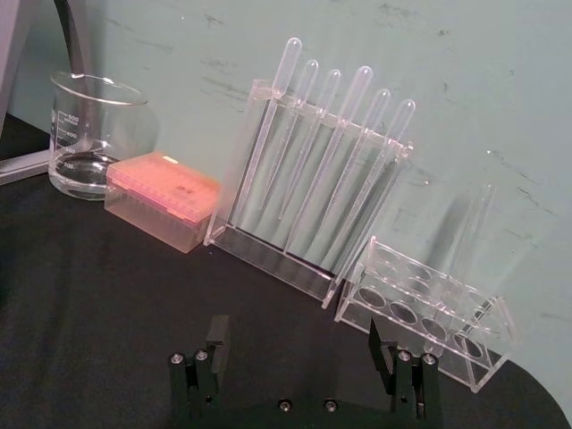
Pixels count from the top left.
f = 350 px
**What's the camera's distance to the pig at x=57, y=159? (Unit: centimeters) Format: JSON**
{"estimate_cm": null}

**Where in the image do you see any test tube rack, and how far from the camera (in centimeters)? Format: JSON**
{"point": [429, 313], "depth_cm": 41.8}

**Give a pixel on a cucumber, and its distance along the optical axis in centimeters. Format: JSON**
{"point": null, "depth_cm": null}

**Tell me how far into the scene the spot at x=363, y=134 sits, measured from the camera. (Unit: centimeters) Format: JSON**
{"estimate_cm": 33.7}

